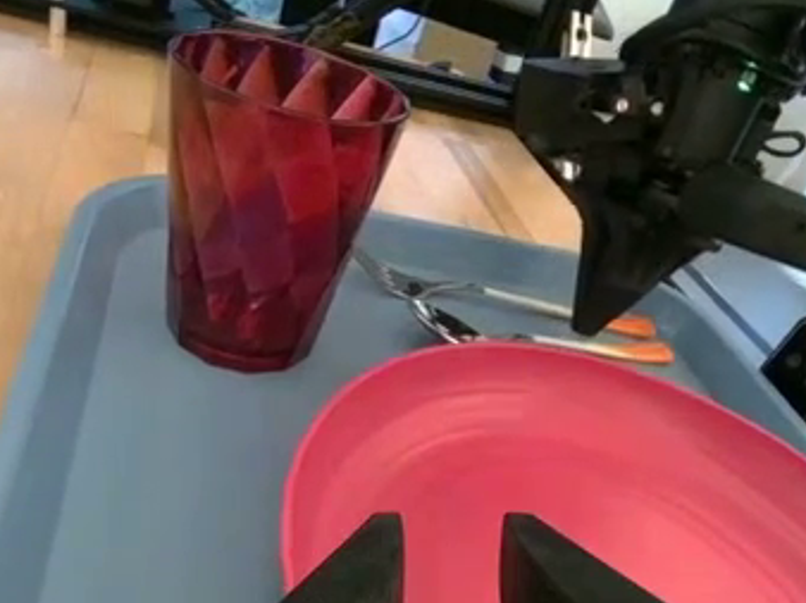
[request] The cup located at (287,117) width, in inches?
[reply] Maybe 2.9 inches.
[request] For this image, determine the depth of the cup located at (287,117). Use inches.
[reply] About 10.2 inches from the camera.
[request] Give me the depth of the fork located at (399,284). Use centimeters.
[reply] The depth is 42.9 centimeters.
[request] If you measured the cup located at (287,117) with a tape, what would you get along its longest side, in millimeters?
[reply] It's about 133 millimeters long.
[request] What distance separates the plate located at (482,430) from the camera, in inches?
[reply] The camera is 13.1 inches from the plate located at (482,430).
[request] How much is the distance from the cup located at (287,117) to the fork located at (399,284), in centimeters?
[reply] Close to 17.7 centimeters.
